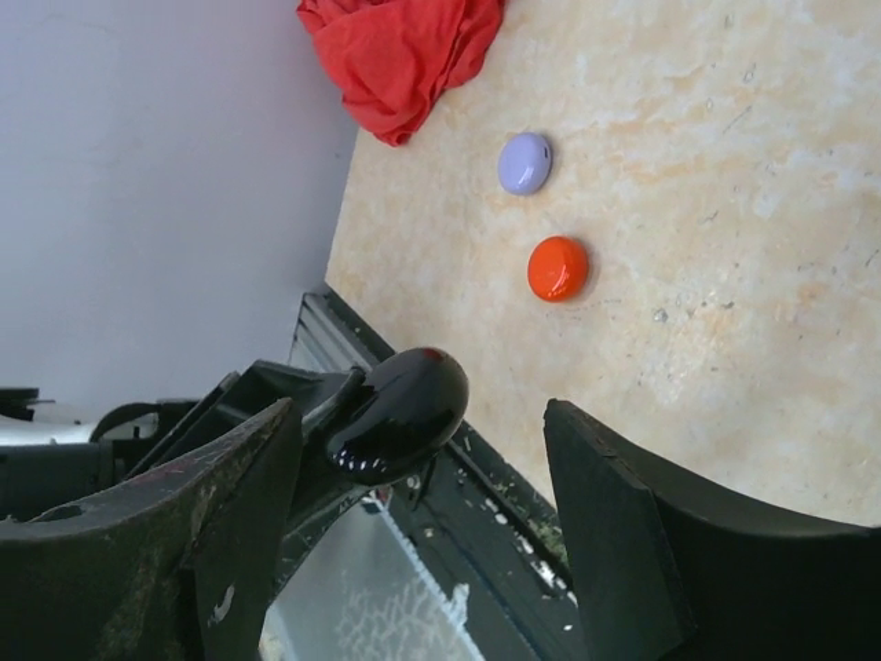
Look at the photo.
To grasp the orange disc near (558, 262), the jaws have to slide right.
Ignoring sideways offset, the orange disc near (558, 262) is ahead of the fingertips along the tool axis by 20.8 cm.
